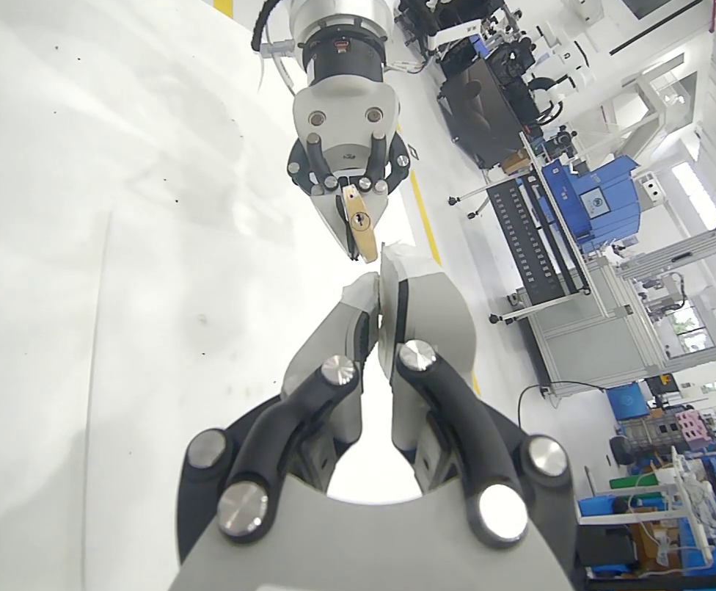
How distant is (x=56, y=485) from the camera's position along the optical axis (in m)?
0.204

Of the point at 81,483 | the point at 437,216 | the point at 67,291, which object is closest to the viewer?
the point at 81,483

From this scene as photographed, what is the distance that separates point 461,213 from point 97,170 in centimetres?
337.2

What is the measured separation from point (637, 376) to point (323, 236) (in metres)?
3.229

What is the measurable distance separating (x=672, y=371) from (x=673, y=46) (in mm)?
4725

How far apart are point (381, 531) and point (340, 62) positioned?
0.853ft

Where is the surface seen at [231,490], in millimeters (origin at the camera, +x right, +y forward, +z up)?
(-22, 63, -35)

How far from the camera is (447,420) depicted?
7.6 centimetres

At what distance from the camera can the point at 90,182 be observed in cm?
27.4

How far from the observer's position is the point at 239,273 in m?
0.350

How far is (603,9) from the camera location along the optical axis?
4575mm

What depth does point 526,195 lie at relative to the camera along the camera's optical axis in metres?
2.819

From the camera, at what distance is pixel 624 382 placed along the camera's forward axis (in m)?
2.745

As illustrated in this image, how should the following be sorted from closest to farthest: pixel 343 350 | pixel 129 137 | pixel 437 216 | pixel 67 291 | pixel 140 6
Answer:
pixel 343 350, pixel 67 291, pixel 129 137, pixel 140 6, pixel 437 216

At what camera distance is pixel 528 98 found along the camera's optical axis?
3.603 metres

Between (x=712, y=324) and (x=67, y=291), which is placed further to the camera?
(x=712, y=324)

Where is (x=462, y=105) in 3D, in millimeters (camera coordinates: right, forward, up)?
(1237, 3884, 2202)

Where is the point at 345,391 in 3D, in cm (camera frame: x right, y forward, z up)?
(-0.2, 8.4, -2.3)

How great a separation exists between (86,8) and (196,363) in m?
0.379

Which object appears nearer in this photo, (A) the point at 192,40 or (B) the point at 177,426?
(B) the point at 177,426

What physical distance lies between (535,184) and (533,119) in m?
1.452

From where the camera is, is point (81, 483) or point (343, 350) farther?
point (81, 483)

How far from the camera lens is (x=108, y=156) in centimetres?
29.2
